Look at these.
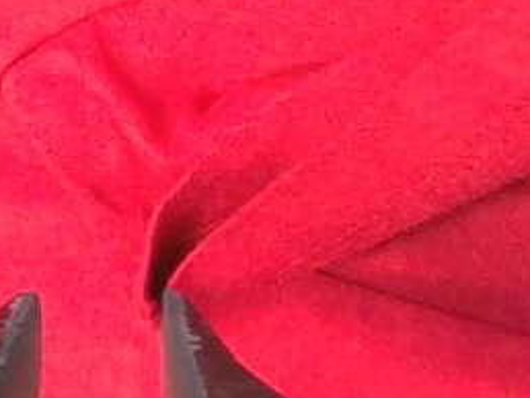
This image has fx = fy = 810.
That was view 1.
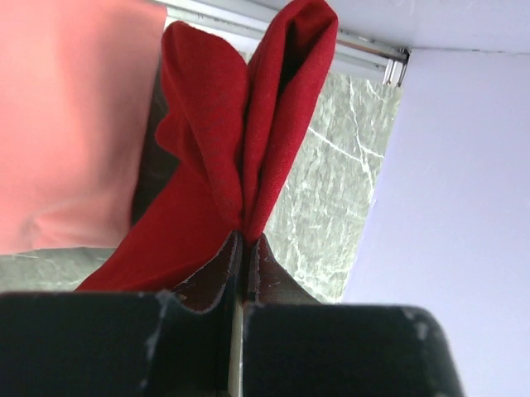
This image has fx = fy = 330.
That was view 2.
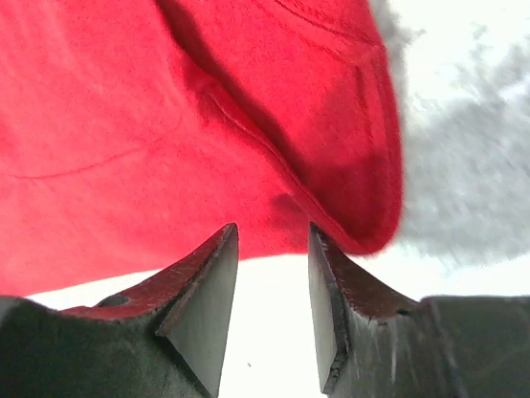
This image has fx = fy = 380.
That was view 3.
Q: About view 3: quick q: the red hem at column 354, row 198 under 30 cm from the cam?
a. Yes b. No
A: a.
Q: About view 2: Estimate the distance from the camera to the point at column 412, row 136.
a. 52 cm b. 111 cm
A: a.
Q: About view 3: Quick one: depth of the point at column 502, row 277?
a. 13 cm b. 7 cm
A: a.
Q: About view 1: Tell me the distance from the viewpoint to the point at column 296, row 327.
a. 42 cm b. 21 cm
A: b.
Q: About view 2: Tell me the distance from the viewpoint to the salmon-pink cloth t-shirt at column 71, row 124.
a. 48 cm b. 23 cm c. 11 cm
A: b.
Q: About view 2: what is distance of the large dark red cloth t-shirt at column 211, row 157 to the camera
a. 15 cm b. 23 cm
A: a.
